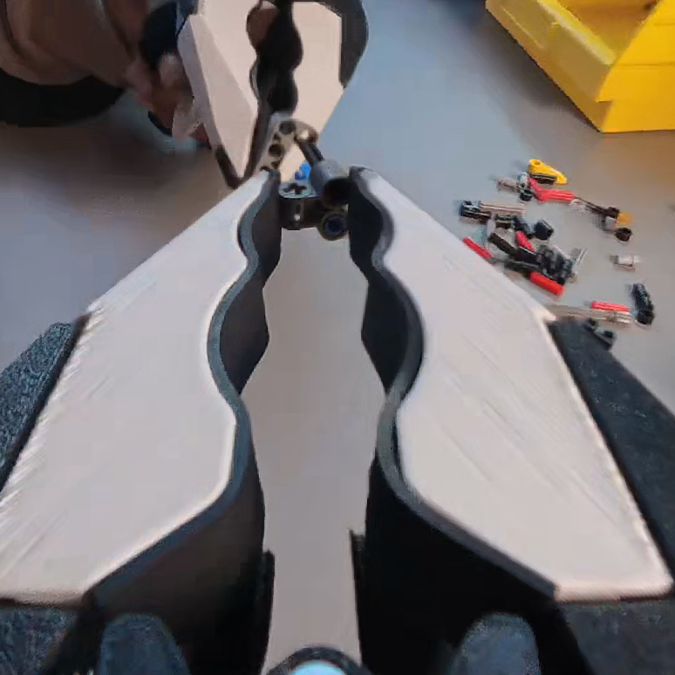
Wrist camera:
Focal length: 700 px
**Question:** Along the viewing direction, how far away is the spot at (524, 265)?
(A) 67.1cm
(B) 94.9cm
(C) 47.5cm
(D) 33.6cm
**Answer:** D

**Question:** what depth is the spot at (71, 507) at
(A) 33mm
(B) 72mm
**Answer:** B

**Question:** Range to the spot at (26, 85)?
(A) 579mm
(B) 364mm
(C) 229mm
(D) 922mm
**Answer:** B

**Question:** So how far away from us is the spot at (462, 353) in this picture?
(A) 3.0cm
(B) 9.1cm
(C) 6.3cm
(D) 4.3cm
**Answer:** B

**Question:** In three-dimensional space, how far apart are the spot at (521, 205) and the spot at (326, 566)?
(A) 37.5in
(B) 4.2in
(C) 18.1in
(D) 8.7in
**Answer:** D

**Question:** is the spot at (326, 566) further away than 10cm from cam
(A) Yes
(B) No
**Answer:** A

